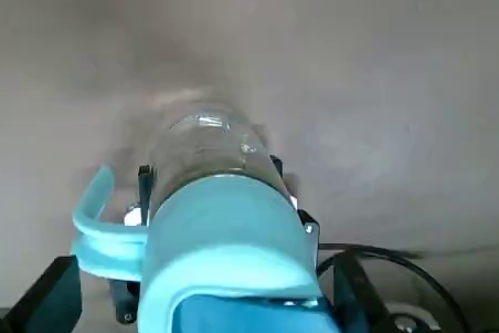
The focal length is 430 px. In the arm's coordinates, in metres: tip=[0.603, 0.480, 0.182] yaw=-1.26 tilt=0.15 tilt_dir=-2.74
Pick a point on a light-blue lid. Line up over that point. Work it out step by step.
Light-blue lid: pixel (225, 273)
Where the gripper would land: (208, 258)
Gap right in the image ≈ 0.006 m
Gap up in the image ≈ 0.012 m (measured parallel to the ground, though from here the point appears below the landing spot)
Image right, in the arm's axes = (cos(yaw), sin(yaw)) = (cos(-1.26), sin(-1.26)) = (0.306, -0.952)
Image up, in the arm's axes = (-sin(yaw), cos(yaw)) = (0.952, 0.306)
Move = gap right × image right + gap up × image up = 0.006 × (0.306, -0.952) + 0.012 × (0.952, 0.306) = (0.013, -0.002) m
Goal = tip + move = (0.603, 0.480) + (0.013, -0.002) = (0.616, 0.478) m
Distance to move = √(0.013² + (-0.002)²) = 0.013 m
Lined up before moving (within 0.02 m)? 0.013 < 0.02, so yes
